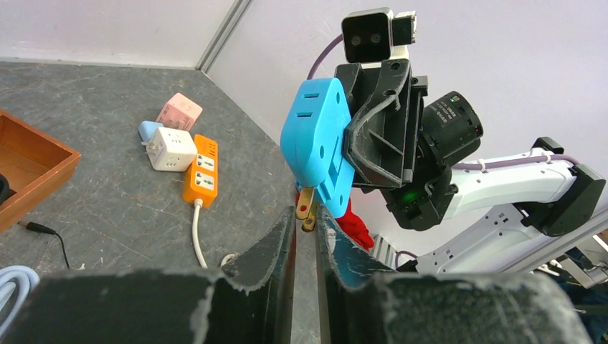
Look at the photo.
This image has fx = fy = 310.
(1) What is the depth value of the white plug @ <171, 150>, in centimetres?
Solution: 50.0 centimetres
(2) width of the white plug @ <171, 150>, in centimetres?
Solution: 8.2 centimetres
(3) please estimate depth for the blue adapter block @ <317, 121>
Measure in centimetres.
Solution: 13.4 centimetres
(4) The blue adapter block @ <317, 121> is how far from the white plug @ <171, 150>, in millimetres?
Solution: 430 millimetres
